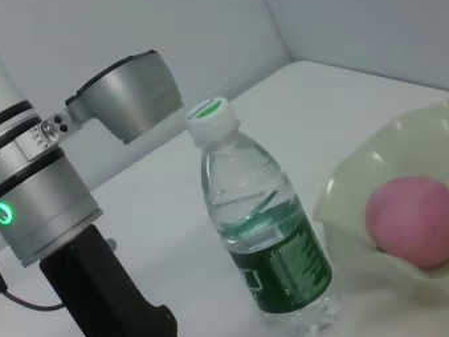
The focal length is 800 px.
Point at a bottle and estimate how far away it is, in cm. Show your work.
Location: (258, 215)
Edge pixels: (199, 103), (320, 332)
Span in the image = √((320 - 199)² + (332 - 103)²) = 259 px
Real span ≈ 18.0 cm
Distance from the camera = focal length · real span / span in the image = 800 · 18.0 / 259 = 55.6 cm
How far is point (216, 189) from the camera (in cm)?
52.8
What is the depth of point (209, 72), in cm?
99.7
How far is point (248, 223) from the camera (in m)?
0.525
